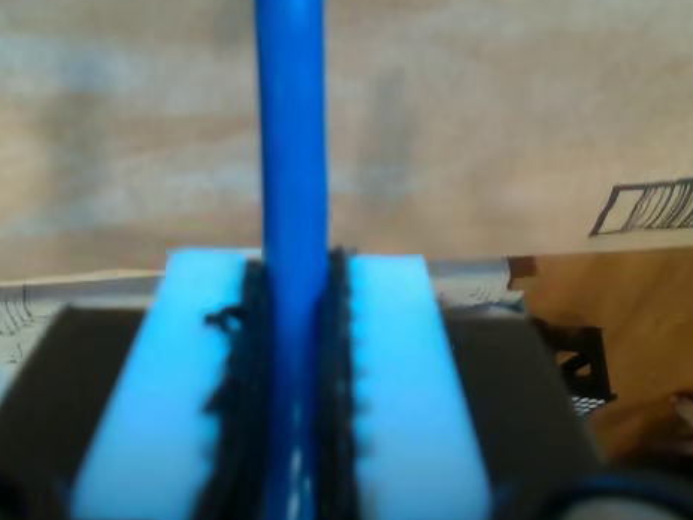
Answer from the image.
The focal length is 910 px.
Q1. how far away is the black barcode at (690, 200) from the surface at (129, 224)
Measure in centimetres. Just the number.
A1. 23.0

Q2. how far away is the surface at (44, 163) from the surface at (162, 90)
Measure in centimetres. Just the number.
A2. 5.5

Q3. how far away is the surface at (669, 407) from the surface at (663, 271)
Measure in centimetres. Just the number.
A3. 92.2

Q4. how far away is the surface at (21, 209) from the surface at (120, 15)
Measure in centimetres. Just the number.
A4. 9.6

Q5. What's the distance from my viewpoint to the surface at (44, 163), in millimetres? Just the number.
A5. 325

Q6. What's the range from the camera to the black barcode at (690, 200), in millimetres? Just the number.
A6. 384

